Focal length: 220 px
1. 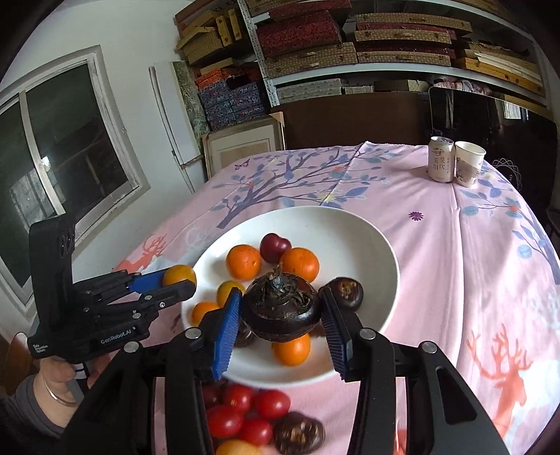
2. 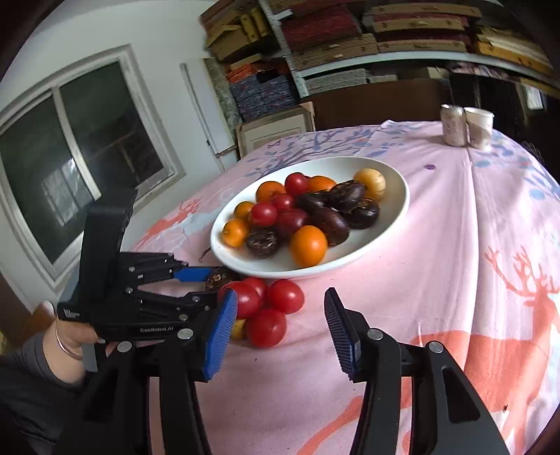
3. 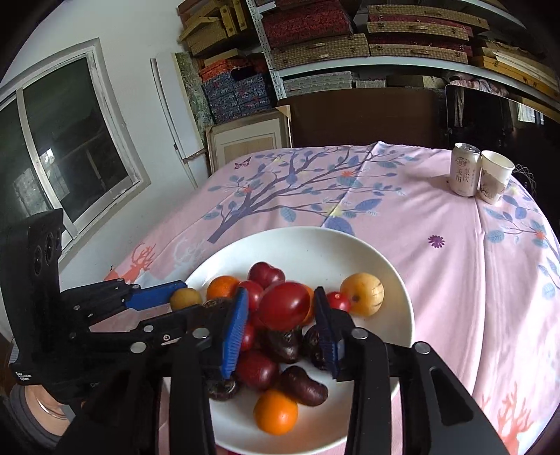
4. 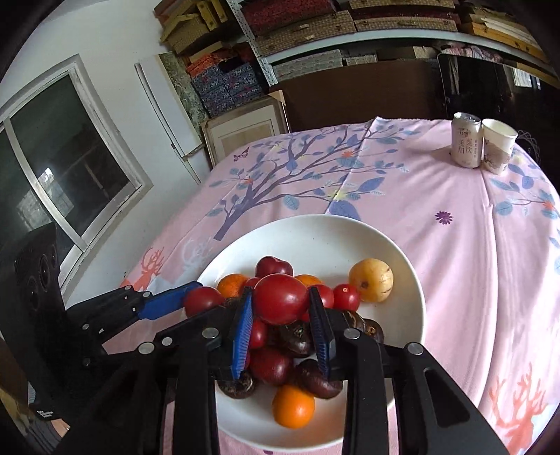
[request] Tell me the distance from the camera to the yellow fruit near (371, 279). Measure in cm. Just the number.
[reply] 17.2
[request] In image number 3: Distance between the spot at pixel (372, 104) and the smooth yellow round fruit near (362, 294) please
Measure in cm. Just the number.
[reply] 108.0
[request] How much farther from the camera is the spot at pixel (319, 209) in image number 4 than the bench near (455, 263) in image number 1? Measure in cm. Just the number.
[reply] 12.0
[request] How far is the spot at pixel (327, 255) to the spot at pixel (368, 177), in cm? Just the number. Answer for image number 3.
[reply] 24.5
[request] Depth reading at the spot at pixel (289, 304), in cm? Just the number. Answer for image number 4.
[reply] 11.2
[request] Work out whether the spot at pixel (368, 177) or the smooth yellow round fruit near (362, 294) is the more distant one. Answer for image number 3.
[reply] spot at pixel (368, 177)
